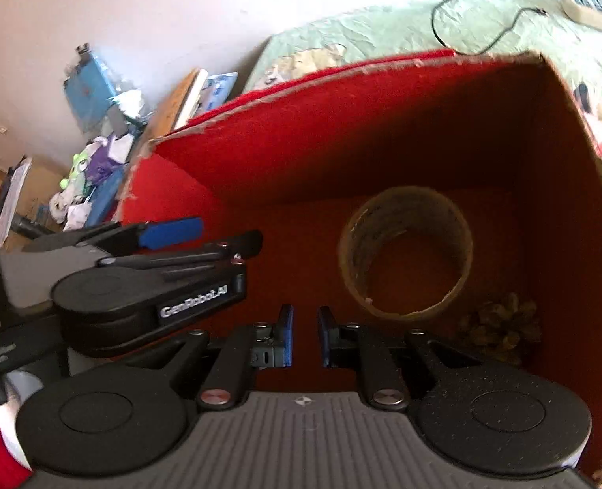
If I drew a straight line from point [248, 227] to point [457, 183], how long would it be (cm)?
20.7

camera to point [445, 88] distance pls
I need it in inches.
5.1

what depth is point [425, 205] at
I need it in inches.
6.8

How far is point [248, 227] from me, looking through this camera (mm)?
305

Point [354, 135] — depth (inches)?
7.2

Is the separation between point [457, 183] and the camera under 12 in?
yes

